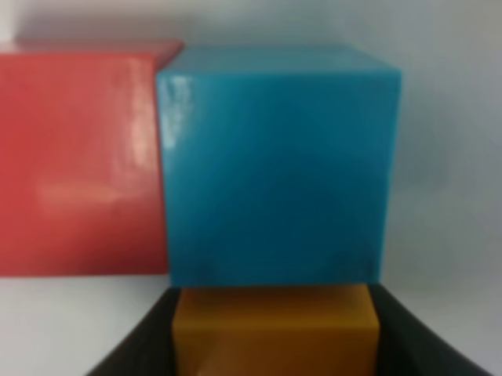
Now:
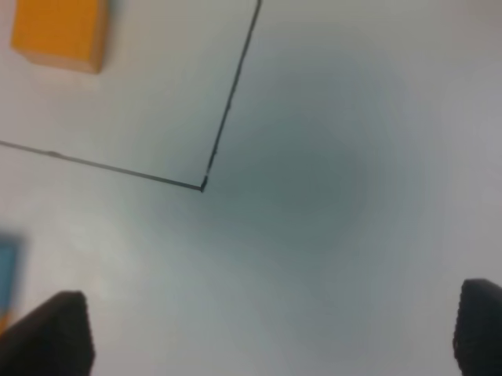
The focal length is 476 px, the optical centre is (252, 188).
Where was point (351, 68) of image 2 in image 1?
out of view
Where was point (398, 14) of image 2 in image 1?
out of view
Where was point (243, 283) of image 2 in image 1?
out of view
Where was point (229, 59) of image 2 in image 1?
out of view
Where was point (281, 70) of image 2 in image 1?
out of view
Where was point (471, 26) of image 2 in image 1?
out of view
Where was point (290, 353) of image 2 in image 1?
out of view
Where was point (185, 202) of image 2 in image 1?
out of view
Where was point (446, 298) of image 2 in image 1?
out of view
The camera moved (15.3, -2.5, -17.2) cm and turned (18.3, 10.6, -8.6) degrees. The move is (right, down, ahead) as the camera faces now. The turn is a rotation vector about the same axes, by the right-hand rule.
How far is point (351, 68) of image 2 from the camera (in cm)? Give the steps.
In image 1: out of view, so can't triangulate
Depth ≈ 33.0 cm
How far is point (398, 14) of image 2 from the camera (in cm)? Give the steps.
In image 1: out of view, so can't triangulate
Depth ≈ 33.4 cm
